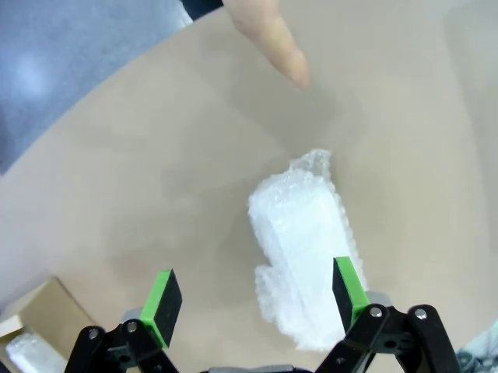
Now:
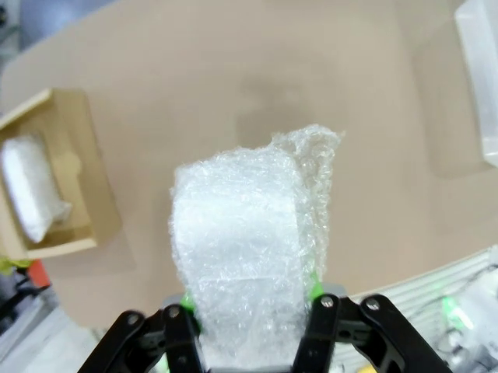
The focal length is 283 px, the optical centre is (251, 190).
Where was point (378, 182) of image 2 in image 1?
[437, 288]
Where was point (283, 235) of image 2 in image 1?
moved
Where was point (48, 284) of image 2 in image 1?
hidden
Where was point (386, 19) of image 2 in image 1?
[437, 69]
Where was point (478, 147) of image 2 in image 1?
out of view
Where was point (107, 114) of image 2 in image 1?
[94, 299]
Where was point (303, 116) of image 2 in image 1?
hidden
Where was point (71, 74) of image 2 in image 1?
[29, 255]
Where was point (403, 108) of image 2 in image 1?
[466, 197]
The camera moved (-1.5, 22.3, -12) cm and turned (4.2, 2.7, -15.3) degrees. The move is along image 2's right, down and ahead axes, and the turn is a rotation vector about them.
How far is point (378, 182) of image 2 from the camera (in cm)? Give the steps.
Match in image 1: (437, 288)
Lens distortion: too large to triangulate
Depth ≈ 42.0 cm
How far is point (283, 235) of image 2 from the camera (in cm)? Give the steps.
Match in image 1: it moved, so can't triangulate
Depth ≈ 9.7 cm
